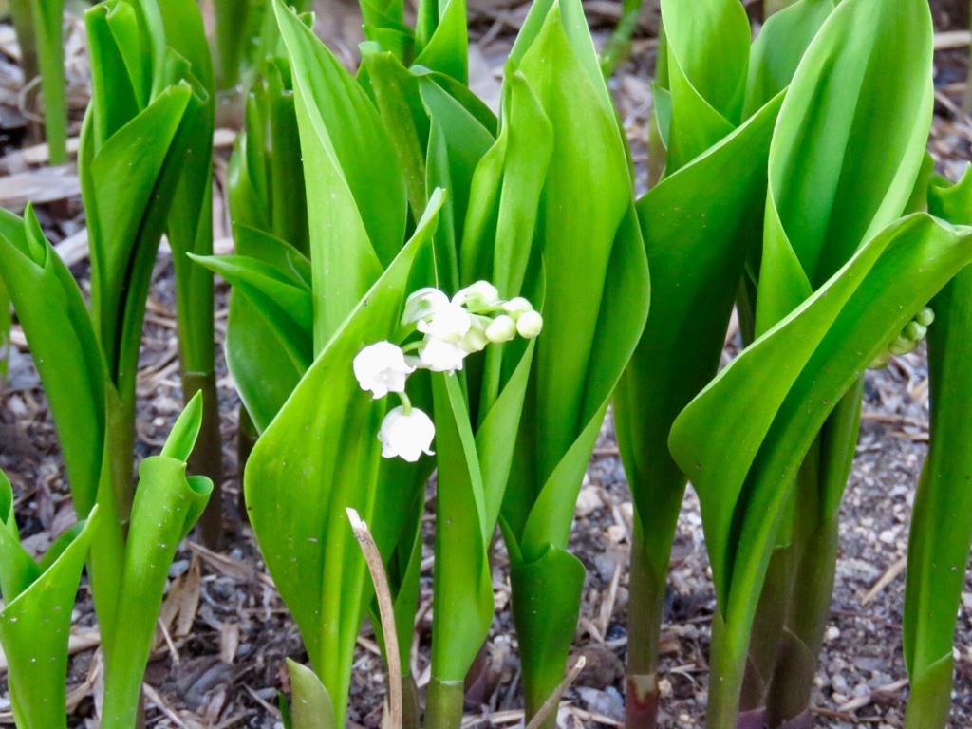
[request] Estimate the broad green leaf at pixel (570, 316)'s real width, not how big it looks in the image.
[reply] Around 2.9 centimeters
[request] Estimate the green leaf tip at pixel (185, 431)'s real width, not how big it looks in the image.
[reply] Around 0.4 centimeters
[request] How long is the green leaf tip at pixel (185, 431)?
[reply] Around 1.1 centimeters
[request] Please tell me whether the green leaf at pixel (688, 309) or the white bell-shaped flower at pixel (382, 369) is farther from the camera.
[reply] The green leaf
